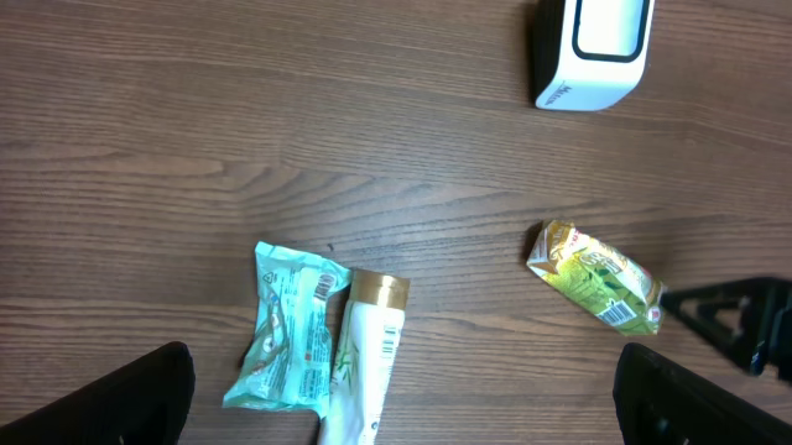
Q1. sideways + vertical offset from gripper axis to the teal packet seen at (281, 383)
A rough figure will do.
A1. left: 3 in and down: 7 in

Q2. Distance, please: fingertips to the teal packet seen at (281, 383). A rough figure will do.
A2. 10 in

